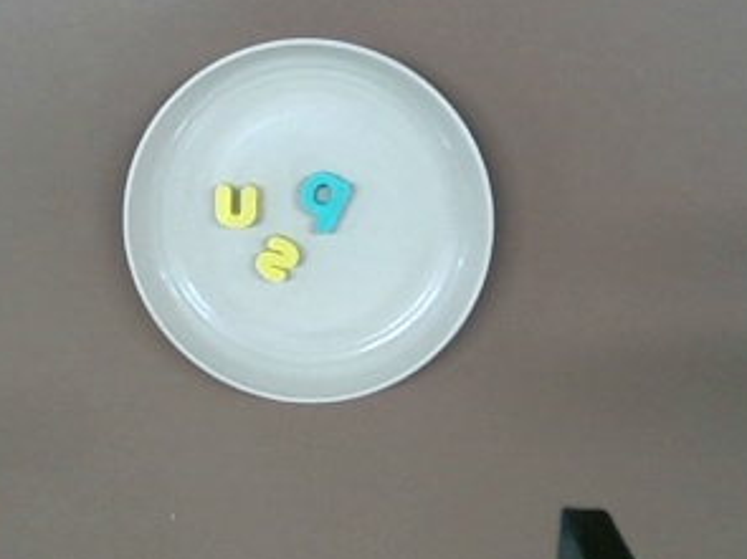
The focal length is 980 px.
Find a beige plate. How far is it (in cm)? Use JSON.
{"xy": [416, 322], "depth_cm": 54.2}
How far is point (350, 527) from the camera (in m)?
0.57
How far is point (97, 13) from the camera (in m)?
0.54
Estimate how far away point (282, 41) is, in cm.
51.3
